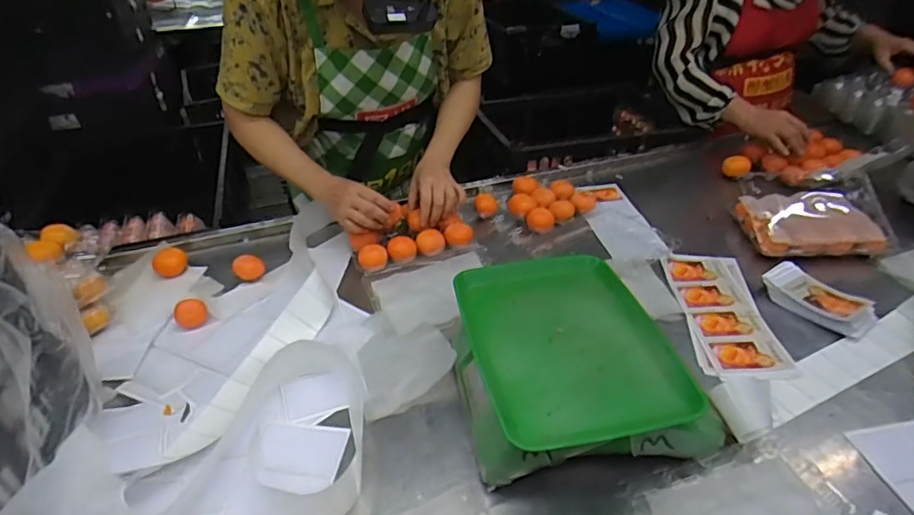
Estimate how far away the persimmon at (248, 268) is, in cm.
94.6
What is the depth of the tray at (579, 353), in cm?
65.0
